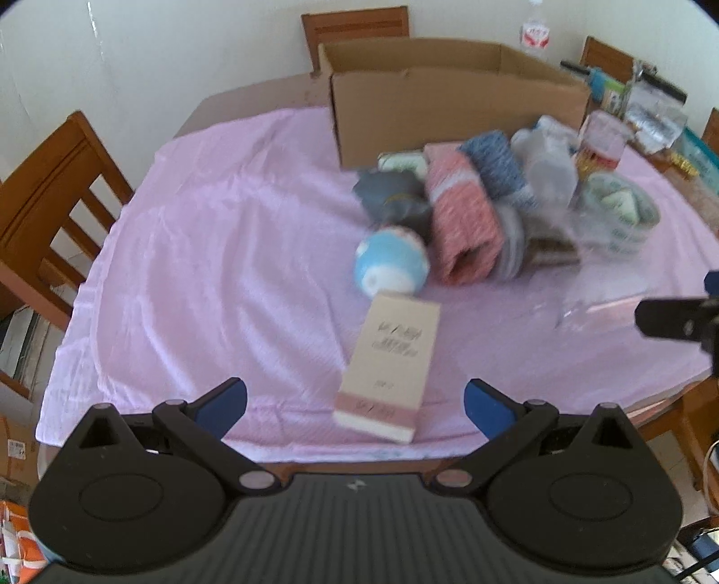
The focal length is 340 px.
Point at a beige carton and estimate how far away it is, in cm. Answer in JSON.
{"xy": [391, 373], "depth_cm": 16.1}
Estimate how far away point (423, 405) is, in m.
0.172
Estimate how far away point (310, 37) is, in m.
0.878
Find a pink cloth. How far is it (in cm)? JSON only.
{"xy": [216, 234], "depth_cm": 27.8}
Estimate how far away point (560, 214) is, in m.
0.241
